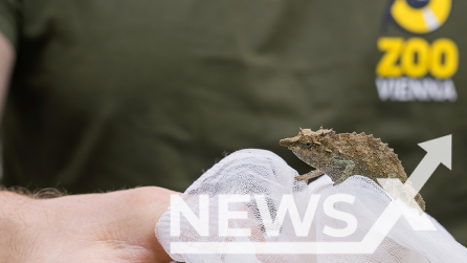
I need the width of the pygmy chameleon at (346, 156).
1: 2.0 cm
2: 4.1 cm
1
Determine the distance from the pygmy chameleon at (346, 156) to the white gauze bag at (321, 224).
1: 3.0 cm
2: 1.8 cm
1
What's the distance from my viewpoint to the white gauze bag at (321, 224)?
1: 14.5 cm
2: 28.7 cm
2
